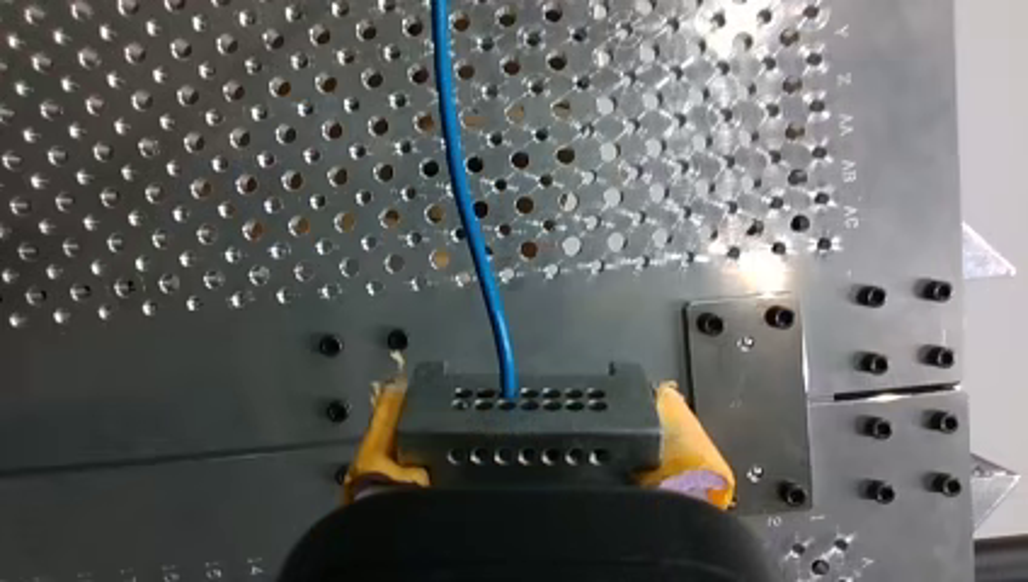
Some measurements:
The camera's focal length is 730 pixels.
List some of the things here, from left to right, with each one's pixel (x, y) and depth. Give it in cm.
1. metal plate: [219, 217], 32.2 cm
2. black screw: [328, 345], 32.7 cm
3. black screw: [338, 411], 33.1 cm
4. black screw: [396, 340], 32.7 cm
5. black screw: [709, 323], 32.2 cm
6. metal plate: [745, 355], 32.4 cm
7. black screw: [777, 316], 31.7 cm
8. black screw: [791, 493], 32.9 cm
9. black screw: [869, 362], 32.6 cm
10. black screw: [871, 297], 32.4 cm
11. black screw: [876, 428], 32.7 cm
12. black screw: [878, 491], 32.9 cm
13. metal plate: [924, 534], 33.7 cm
14. black screw: [939, 292], 32.6 cm
15. black screw: [944, 357], 32.8 cm
16. black screw: [944, 423], 33.1 cm
17. black screw: [944, 483], 32.9 cm

